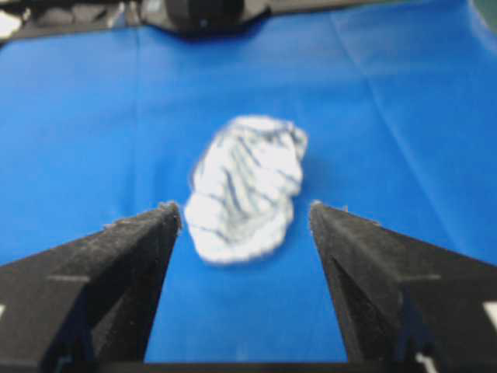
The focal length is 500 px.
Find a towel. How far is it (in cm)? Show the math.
Location: (245, 187)
Endpoints: (192, 179), (292, 202)
Size in the image = sqrt((292 - 192)^2 + (202 - 179)^2) = 103 px
Actual size: about 9.5 cm
Depth = focal length * actual size / size in the image = 500 * 9.5 / 103 = 46.1 cm
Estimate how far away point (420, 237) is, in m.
0.428
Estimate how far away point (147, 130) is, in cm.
56.0
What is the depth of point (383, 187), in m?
0.476
